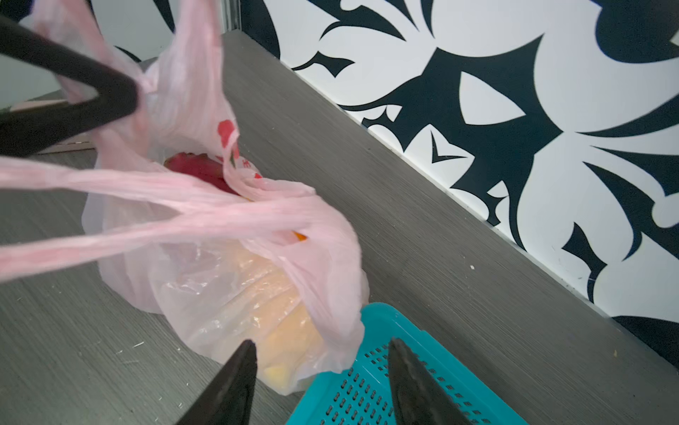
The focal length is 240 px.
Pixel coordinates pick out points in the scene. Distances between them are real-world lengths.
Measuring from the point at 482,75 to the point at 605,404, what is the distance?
0.511 m

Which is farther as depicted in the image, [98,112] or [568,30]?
[568,30]

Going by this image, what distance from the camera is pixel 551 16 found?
0.308 meters

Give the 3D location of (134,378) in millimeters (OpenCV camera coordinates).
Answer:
(-204, 165, 255)

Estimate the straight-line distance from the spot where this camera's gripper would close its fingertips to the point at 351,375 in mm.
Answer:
248

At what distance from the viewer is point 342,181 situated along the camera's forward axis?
17.52 inches

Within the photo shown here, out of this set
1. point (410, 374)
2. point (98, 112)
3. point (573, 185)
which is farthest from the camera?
point (573, 185)

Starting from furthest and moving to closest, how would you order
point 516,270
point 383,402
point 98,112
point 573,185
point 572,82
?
point 516,270, point 573,185, point 572,82, point 383,402, point 98,112

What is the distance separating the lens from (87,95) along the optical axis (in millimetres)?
118

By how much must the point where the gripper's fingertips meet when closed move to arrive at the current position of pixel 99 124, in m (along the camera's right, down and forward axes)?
(-0.115, -0.094, 0.028)

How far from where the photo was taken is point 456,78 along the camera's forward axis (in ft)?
1.332

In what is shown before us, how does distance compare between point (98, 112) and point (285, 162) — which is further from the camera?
point (285, 162)

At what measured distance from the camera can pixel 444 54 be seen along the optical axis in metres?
0.398

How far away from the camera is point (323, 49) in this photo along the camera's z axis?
520mm

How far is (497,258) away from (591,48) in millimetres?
310

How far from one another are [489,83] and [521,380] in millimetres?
428

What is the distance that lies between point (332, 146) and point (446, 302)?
331 millimetres

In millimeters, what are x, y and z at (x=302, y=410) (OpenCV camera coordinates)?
(-18, 147, 190)

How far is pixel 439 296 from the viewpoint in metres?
0.382

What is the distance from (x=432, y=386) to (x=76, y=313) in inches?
14.85

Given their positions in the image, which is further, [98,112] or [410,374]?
[98,112]

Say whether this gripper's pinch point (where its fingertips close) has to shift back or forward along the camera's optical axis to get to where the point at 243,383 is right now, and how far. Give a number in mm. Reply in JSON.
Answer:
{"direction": "back", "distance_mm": 18}

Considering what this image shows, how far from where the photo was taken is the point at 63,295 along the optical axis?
0.274 meters

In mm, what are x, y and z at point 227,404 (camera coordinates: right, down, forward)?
(-27, 49, 65)

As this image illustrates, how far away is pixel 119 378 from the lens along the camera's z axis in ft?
0.829

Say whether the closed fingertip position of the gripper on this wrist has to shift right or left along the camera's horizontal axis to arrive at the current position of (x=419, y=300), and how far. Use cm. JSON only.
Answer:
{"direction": "right", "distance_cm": 14.9}

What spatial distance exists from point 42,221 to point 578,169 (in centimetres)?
76.9
